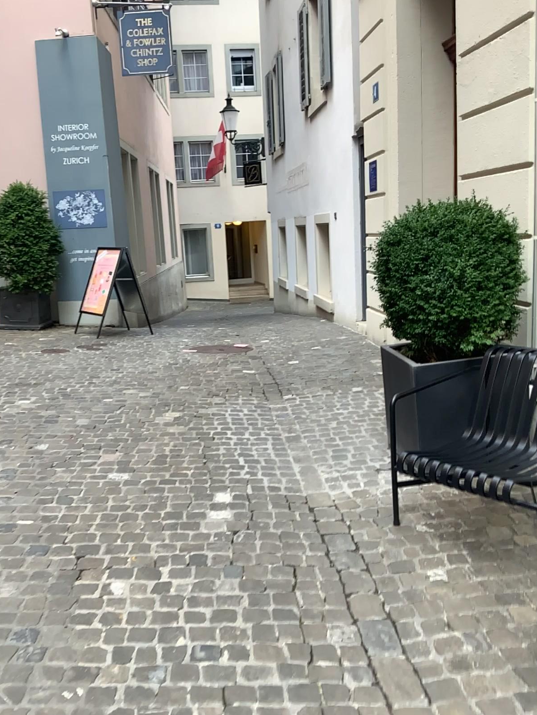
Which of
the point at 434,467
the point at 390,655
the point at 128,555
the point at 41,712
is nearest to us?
the point at 41,712

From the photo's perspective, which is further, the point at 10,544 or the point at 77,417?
the point at 77,417

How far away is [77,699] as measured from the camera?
2120 millimetres

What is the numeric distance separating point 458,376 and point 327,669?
5.91 ft

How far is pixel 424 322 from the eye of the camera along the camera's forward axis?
3.65m

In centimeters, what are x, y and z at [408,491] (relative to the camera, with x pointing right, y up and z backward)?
(70, -68, -364)

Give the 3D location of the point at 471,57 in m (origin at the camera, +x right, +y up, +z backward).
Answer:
(1.24, 1.83, -4.37)

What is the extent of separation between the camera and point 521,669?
226cm

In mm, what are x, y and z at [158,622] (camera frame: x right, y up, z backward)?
(-389, -940, -2537)

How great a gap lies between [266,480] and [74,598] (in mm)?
1383

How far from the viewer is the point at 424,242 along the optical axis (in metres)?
3.55

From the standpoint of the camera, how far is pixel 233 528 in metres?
3.28

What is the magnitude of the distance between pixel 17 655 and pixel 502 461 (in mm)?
2188

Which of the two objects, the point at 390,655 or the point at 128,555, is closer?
the point at 390,655

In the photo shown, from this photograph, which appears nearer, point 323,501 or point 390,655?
point 390,655

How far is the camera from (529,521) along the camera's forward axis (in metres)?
3.24

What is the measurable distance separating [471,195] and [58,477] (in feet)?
9.80

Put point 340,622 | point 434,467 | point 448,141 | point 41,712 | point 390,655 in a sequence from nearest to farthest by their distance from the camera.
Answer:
point 41,712 < point 390,655 < point 340,622 < point 434,467 < point 448,141

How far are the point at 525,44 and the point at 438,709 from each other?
10.7ft

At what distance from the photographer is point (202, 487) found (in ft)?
12.2

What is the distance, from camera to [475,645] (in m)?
2.38

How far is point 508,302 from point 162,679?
252 centimetres

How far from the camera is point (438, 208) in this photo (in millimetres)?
3650
